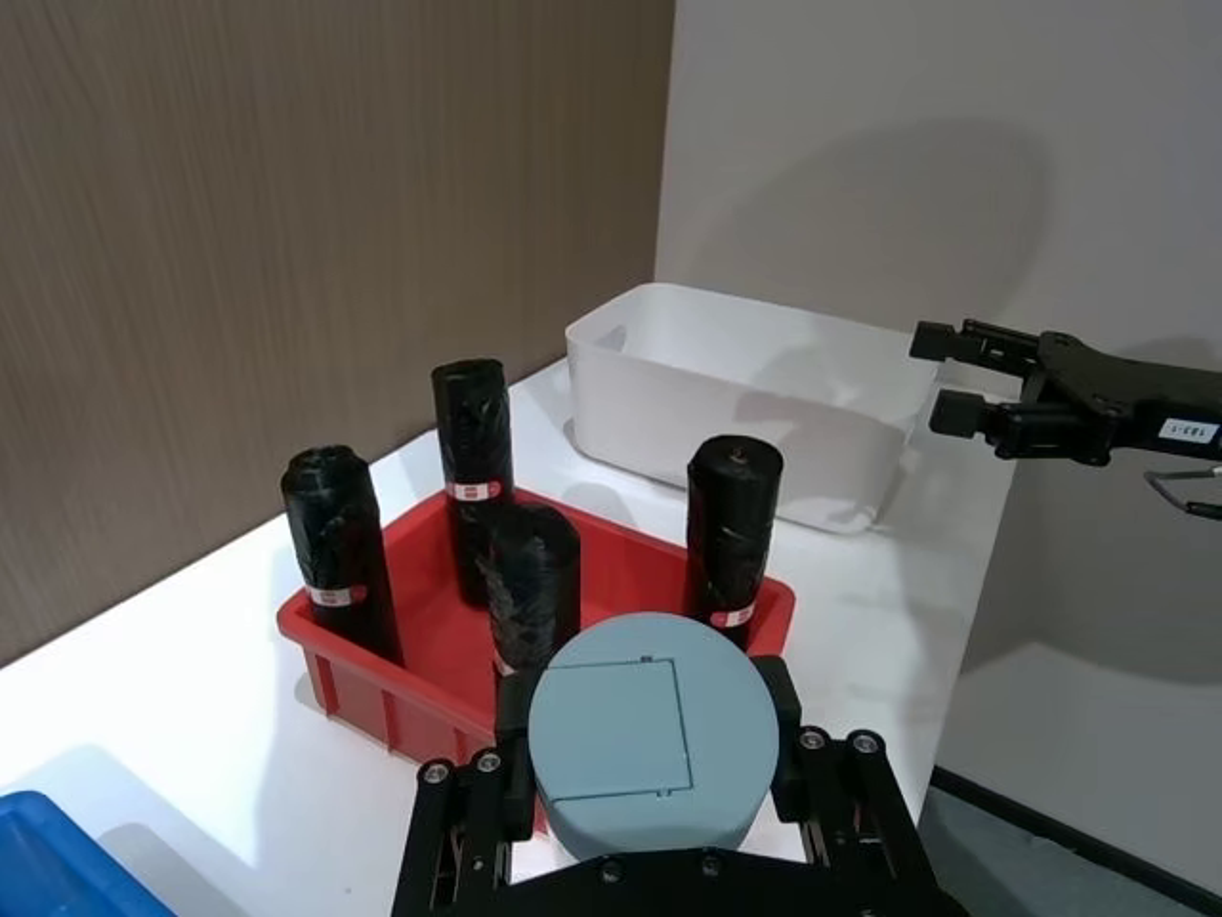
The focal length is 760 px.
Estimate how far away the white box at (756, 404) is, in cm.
61.0
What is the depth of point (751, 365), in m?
0.766
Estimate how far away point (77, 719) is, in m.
0.420
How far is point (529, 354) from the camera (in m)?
0.848
